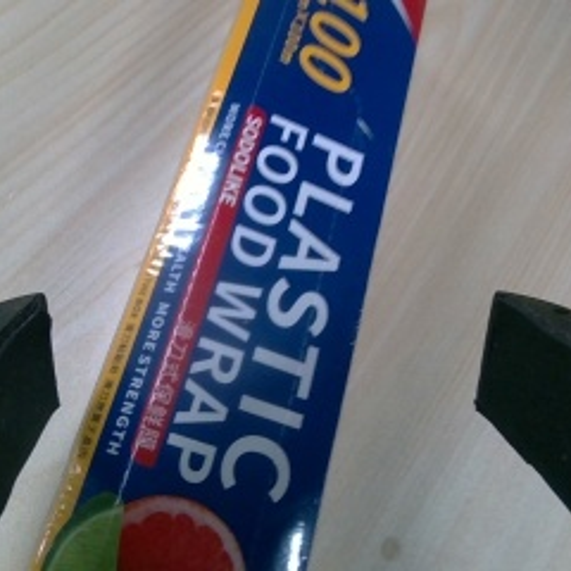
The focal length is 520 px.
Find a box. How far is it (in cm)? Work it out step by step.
Position in the image: (284, 274)
Edges: (143, 266), (359, 313)
Size in the image = √((359 − 143)² + (313 − 266)²) = 221 px
True size ≈ 4.9 cm
Depth = focal length × true size / size in the image = 520 × 4.9 / 221 = 11.5 cm
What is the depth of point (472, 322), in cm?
17.8
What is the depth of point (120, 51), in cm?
18.9
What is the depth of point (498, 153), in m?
0.202
